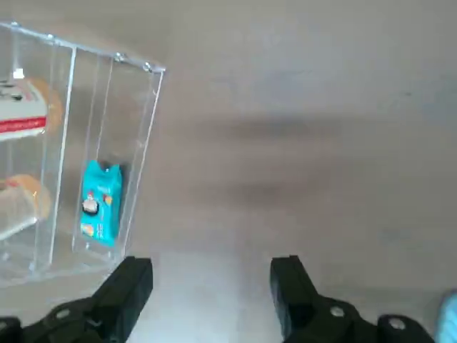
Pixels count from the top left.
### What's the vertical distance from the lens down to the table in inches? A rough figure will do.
15

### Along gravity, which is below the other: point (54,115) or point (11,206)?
point (54,115)

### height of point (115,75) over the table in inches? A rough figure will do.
0

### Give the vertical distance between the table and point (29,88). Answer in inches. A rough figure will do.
4

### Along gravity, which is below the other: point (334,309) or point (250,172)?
point (250,172)

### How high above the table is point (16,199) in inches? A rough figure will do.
4

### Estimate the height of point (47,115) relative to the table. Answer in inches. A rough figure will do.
4

